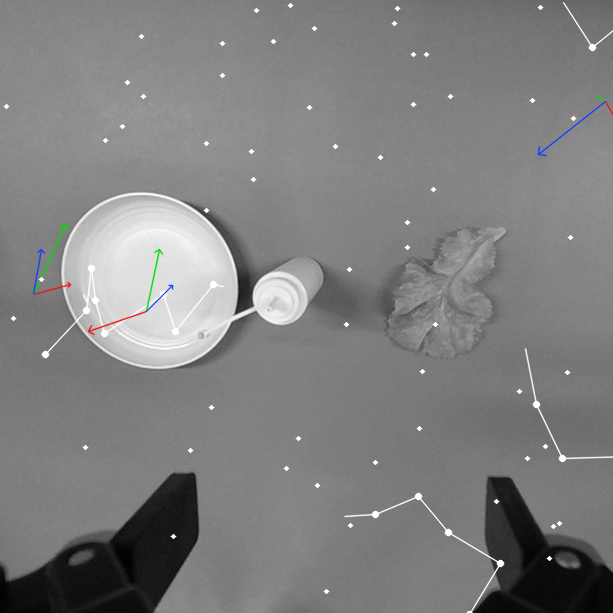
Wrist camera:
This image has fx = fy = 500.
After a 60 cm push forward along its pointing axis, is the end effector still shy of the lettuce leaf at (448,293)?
no
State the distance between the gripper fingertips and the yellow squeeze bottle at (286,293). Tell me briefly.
28 cm away.
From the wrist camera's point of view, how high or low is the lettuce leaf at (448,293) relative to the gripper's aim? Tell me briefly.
Approximately 3 cm up.
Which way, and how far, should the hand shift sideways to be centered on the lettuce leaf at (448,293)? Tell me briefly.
Roughly 9 cm to the right.
